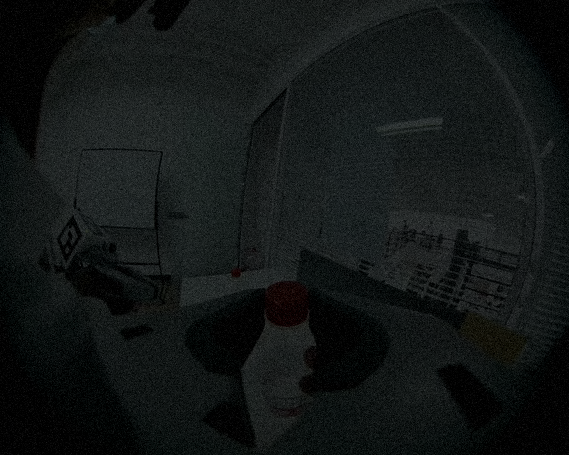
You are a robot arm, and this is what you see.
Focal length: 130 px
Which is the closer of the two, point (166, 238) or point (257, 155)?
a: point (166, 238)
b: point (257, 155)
a
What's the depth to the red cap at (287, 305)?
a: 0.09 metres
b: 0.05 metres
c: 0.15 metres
a
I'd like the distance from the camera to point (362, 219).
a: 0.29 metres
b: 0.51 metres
b
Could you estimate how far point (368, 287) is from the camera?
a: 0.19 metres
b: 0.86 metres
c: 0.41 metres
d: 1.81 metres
c
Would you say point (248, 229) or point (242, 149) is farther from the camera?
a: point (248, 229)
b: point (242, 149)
a
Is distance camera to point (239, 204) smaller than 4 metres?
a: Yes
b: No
a
